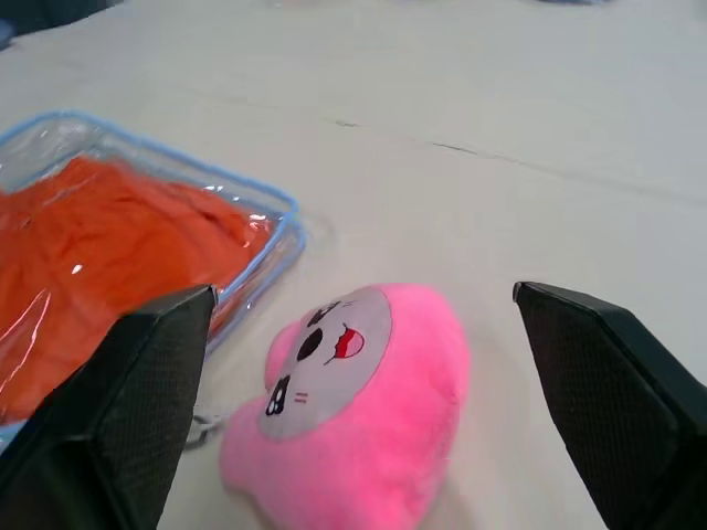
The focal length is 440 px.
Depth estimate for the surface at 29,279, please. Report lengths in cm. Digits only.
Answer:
23.4
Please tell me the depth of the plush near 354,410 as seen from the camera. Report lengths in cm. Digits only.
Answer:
12.6
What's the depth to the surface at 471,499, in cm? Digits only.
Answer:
14.9
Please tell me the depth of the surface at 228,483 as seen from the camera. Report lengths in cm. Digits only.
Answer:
16.4
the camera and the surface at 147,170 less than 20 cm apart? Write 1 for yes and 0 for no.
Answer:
0
